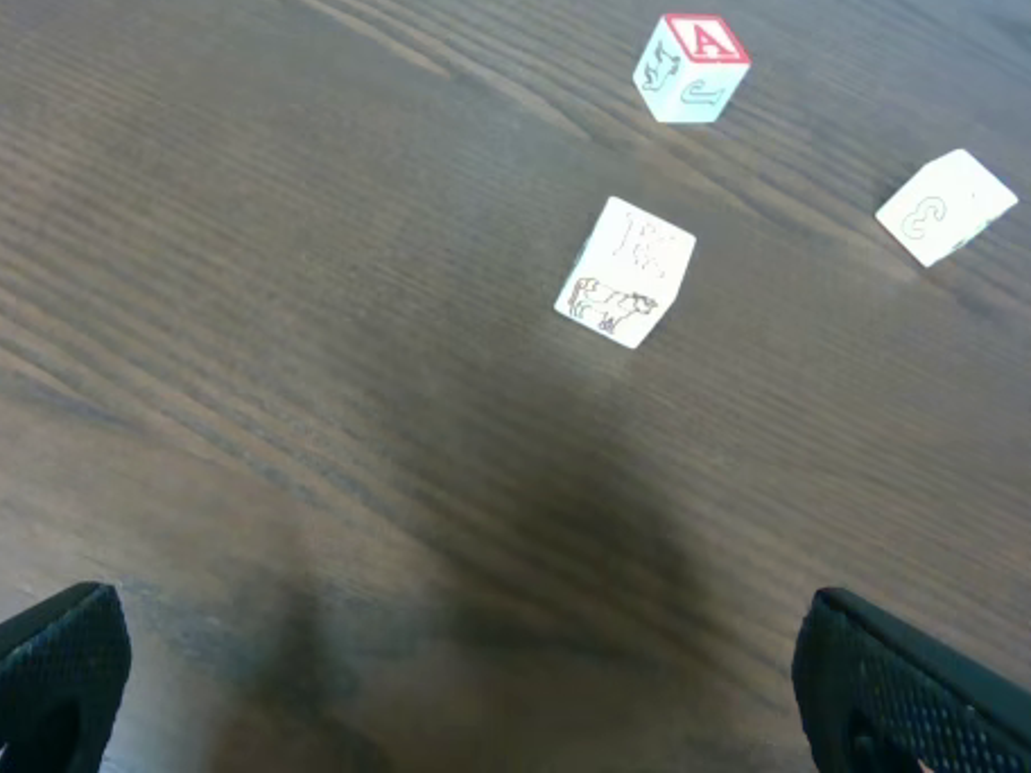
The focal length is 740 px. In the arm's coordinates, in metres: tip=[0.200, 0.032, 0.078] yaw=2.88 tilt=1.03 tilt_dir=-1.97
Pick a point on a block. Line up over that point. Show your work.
Block: at (622, 285)
Where the gripper would land: (363, 711)
Gap right in the image ≈ 0.066 m
Gap up in the image ≈ 0.115 m
Image right, in the arm's axes = (cos(yaw), sin(yaw)) = (cos(2.88), sin(2.88)) = (-0.966, 0.259)
Image up, in the arm's axes = (-sin(yaw), cos(yaw)) = (-0.259, -0.966)
Move = gap right × image right + gap up × image up = 0.066 × (-0.966, 0.259) + 0.115 × (-0.259, -0.966) = (-0.094, -0.094) m
Goal = tip + move = (0.200, 0.032) + (-0.094, -0.094) = (0.106, -0.062) m
Length of the move = √((-0.094)² + (-0.094)²) = 0.133 m
Lined up before moving (within 0.02 m)? 0.133 ≥ 0.02, so no
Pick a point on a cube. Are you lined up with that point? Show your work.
Cube: at (692, 64)
Where the gripper would land: (363, 711)
Gap right in the image ≈ 0.106 m
Gap up in the image ≈ 0.225 m
Image right, in the arm's axes = (cos(yaw), sin(yaw)) = (cos(2.88), sin(2.88)) = (-0.966, 0.259)
Image up, in the arm's axes = (-sin(yaw), cos(yaw)) = (-0.259, -0.966)
Move = gap right × image right + gap up × image up = 0.106 × (-0.966, 0.259) + 0.225 × (-0.259, -0.966) = (-0.161, -0.190) m
Goal = tip + move = (0.200, 0.032) + (-0.161, -0.190) = (0.039, -0.158) m
Length of the move = √((-0.161)² + (-0.190)²) = 0.249 m
Lined up (within 0.02 m)? 0.249 ≥ 0.02, so no
